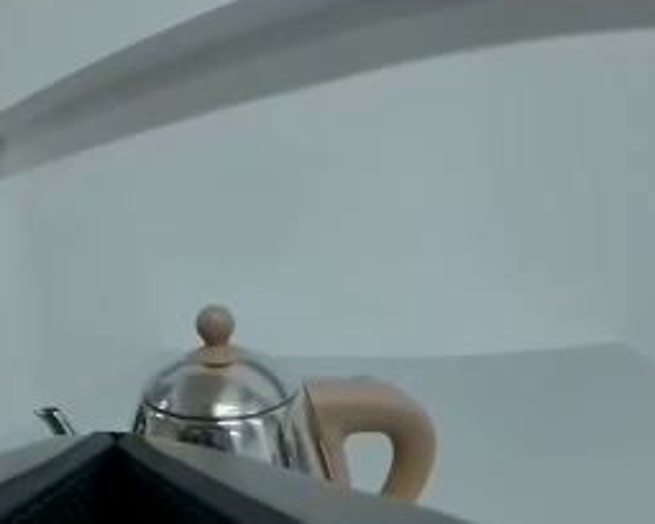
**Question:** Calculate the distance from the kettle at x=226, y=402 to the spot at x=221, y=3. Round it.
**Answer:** 74 centimetres

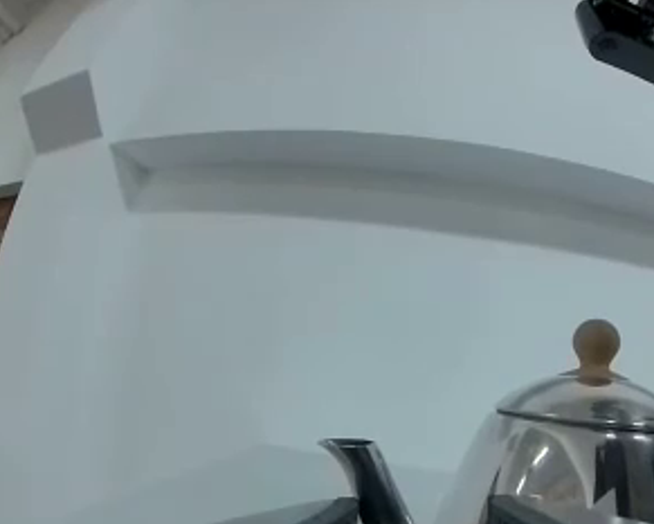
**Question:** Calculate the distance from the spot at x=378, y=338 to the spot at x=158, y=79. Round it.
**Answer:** 102 centimetres

